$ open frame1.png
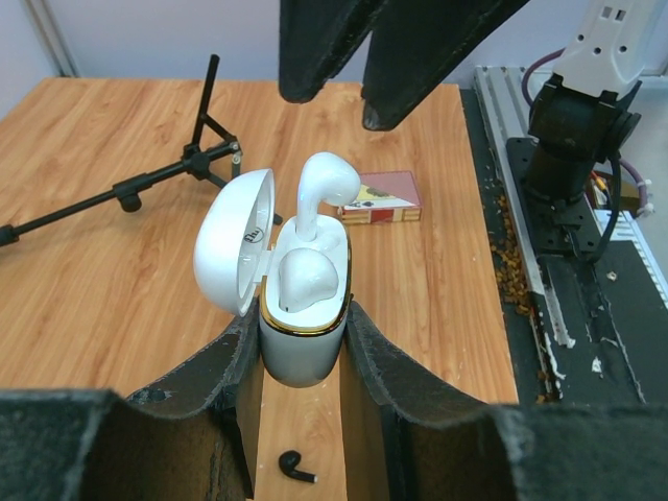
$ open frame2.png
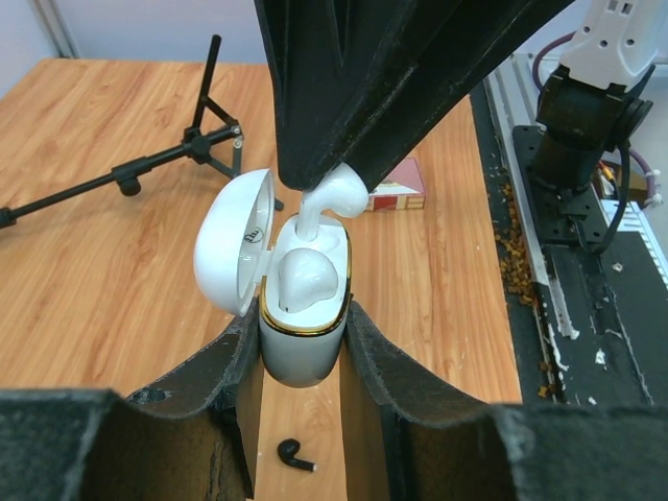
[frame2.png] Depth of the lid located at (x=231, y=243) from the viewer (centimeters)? approximately 10.4 cm
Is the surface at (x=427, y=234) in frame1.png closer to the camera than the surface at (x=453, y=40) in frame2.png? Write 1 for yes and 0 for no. 0
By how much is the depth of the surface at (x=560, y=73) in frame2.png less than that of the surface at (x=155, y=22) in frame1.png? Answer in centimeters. 30.2 cm
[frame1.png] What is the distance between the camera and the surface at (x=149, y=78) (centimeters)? approximately 80.9 cm
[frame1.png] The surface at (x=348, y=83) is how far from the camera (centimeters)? approximately 73.1 cm
